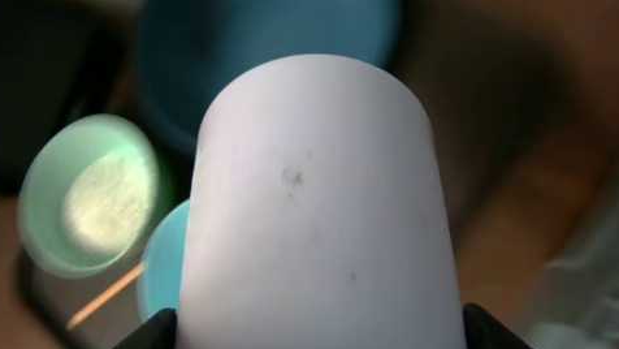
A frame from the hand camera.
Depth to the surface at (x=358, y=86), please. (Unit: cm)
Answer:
Maybe 10.3 cm.
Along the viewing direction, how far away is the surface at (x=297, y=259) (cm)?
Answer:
Looks like 7.8 cm.
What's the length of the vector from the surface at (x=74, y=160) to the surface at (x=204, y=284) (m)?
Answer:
approx 0.329 m
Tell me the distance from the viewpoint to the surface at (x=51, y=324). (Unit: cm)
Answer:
That's 36.1 cm.
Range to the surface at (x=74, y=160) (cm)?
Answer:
Roughly 35.7 cm.
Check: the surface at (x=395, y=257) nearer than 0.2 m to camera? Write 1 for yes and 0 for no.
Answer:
1
